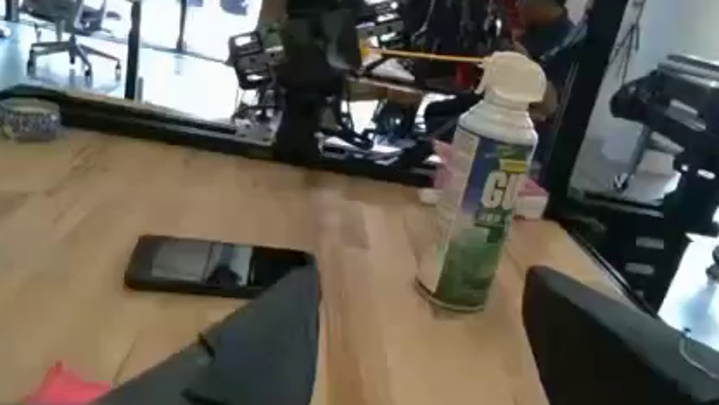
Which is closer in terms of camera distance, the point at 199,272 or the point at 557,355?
the point at 557,355

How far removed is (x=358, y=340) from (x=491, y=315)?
0.132 metres

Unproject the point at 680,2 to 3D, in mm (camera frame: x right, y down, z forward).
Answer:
(2370, -1475, 4015)

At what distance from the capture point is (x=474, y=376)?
398 millimetres

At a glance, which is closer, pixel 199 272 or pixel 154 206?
pixel 199 272

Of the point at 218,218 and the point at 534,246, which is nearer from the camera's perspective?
the point at 218,218

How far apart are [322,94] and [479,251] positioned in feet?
1.153

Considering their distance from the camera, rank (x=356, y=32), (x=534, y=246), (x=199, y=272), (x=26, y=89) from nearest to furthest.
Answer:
1. (x=199, y=272)
2. (x=356, y=32)
3. (x=534, y=246)
4. (x=26, y=89)

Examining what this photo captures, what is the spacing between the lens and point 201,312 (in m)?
0.410

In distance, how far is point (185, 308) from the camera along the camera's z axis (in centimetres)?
40.9

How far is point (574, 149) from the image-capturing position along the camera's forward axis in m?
0.757

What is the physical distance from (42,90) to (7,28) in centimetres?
452.5

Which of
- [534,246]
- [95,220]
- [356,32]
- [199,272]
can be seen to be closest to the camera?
[199,272]

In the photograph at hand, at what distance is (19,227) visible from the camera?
1.537ft

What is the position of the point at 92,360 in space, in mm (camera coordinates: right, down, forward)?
(-162, 96, 344)

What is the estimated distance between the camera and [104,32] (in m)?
3.757

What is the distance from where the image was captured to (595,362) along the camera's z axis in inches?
3.07

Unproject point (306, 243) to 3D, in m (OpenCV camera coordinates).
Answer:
(-0.050, 0.039, 0.542)

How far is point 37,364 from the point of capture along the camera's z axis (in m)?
0.333

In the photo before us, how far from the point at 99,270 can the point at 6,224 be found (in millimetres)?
105

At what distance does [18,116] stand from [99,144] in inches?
3.42

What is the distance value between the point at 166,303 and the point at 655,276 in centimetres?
71.6

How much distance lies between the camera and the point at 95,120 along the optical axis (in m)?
0.724
